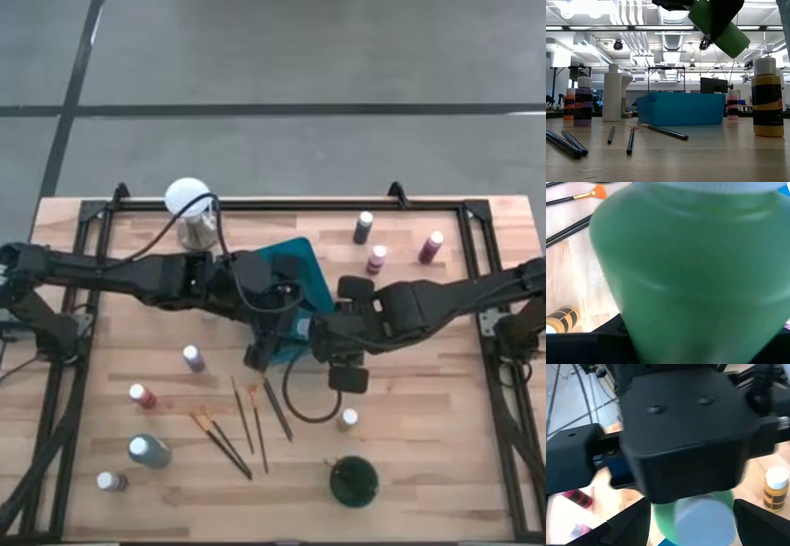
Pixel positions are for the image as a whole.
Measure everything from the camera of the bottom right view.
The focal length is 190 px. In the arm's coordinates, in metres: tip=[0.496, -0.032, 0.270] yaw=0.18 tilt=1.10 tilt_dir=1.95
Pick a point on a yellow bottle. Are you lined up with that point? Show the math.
Yellow bottle: at (776, 487)
Going straight down, the gripper lands at: (693, 505)
Gap right in the image ~ 0.078 m
Gap up in the image ~ 0.105 m
Image right, in the arm's axes = (cos(yaw), sin(yaw)) = (cos(0.18), sin(0.18)) = (0.984, 0.179)
Image up, in the arm's axes = (-sin(yaw), cos(yaw)) = (-0.179, 0.984)
Move = gap right * image right + gap up * image up = 0.078 * (0.984, 0.179) + 0.105 * (-0.179, 0.984) = (0.058, 0.117) m
Target = tip + move = (0.496, -0.032) + (0.058, 0.117) = (0.554, 0.085) m
Distance to move = sqrt(0.058**2 + 0.117**2) = 0.131 m
Lined up (within 0.02 m)? 0.131 >= 0.02, so no
